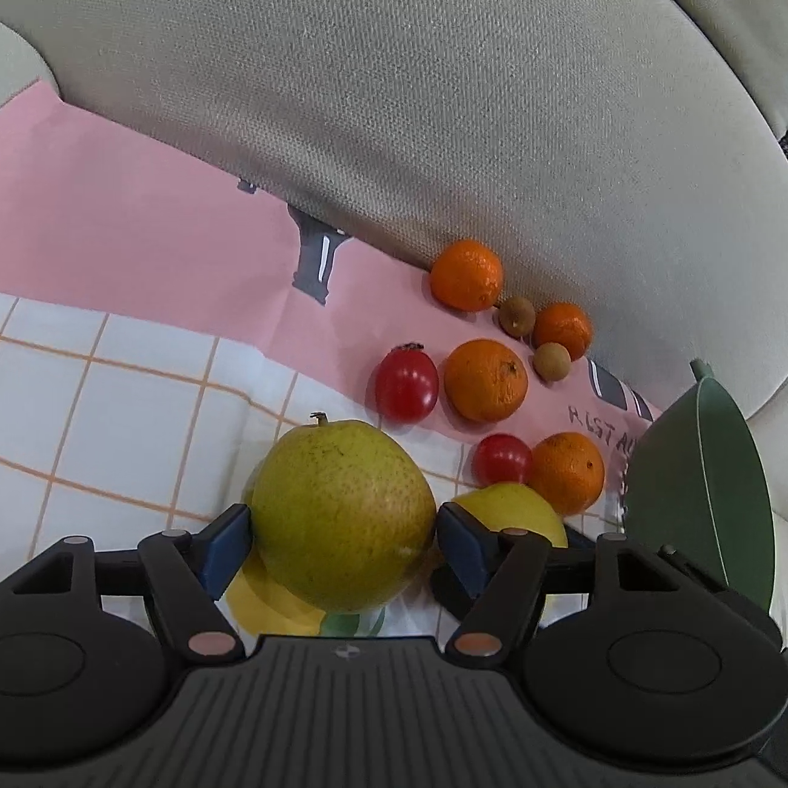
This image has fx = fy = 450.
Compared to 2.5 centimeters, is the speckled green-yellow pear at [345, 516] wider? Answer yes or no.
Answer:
yes
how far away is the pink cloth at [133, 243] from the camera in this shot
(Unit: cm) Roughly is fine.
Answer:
The pink cloth at [133, 243] sits about 16 centimeters away.
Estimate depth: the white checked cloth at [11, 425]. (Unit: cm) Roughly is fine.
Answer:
11 centimeters, roughly.
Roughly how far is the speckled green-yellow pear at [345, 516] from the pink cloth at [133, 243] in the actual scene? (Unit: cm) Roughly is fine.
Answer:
Looks like 14 centimeters.
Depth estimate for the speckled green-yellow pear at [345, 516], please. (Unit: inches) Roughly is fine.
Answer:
Approximately 5 inches.
